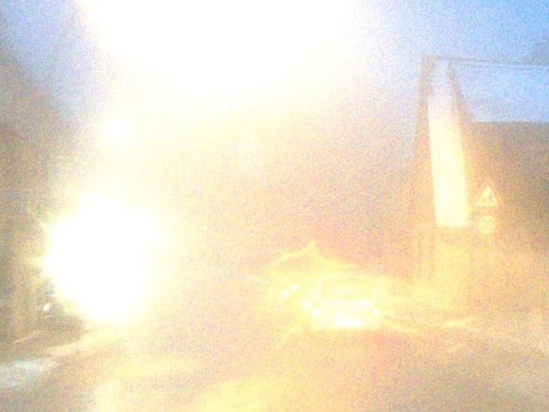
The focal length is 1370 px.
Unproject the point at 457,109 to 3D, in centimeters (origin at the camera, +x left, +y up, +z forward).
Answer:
(-515, 258, 3850)

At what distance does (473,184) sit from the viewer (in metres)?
32.8

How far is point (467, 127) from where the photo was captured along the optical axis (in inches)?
1484

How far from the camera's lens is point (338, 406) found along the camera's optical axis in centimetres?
1525

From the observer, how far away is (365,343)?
28216 mm

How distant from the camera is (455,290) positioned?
36113 mm

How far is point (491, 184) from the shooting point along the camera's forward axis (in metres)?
32.8

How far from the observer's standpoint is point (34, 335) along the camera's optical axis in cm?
2732

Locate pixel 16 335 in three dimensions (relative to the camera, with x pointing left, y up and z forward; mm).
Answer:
(4720, -2259, 25245)

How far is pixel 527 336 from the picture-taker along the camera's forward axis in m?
28.9

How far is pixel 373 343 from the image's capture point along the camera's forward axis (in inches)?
1107
